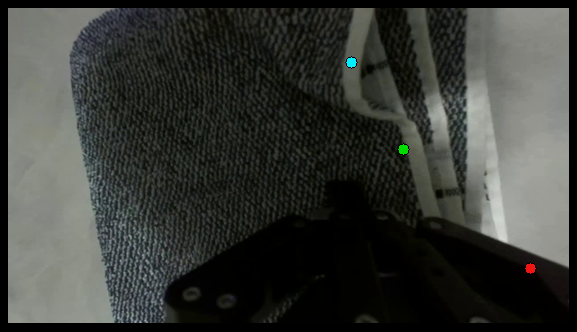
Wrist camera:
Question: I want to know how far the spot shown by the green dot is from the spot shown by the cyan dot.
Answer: Just about 4.8cm.

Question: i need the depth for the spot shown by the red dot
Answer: Roughly 9.6cm.

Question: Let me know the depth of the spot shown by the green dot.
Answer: It's roughly 15.3cm from the lens.

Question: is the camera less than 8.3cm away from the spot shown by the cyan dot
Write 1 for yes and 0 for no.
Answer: 0

